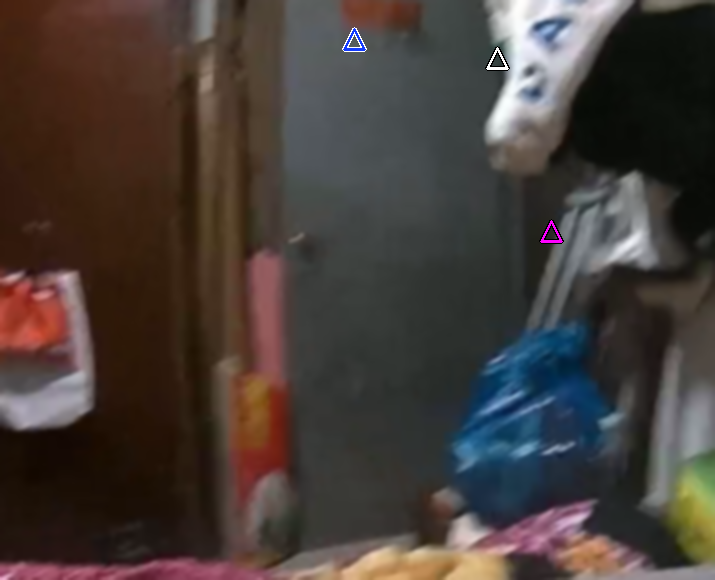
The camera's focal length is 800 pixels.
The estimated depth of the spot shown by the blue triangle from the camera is 2.6 metres.
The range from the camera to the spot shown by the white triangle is 2.6 metres.
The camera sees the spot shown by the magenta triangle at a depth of 2.4 metres.
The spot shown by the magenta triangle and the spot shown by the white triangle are 0.7 metres apart.
